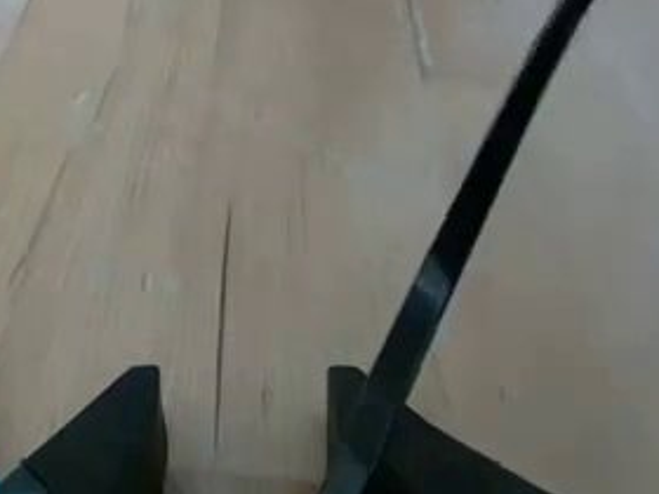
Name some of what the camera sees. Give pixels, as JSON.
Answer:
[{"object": "thin black zip tie", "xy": [469, 215]}]

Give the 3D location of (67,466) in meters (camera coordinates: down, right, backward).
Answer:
(0.021, -0.025, -0.070)

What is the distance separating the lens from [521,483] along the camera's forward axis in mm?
75

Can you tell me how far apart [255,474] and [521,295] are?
0.137ft

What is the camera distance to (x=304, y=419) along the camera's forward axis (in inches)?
4.15

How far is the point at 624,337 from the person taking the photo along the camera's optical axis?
0.103 m

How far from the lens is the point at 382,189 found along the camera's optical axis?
0.375ft

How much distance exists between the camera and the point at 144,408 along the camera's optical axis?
0.287 feet

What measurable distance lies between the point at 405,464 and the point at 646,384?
0.119 ft

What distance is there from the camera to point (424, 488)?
0.238 ft

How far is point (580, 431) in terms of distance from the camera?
0.094m

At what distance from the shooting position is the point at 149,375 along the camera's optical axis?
0.328ft

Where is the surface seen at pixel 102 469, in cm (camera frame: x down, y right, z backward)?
(2.2, -2.2, -7.0)
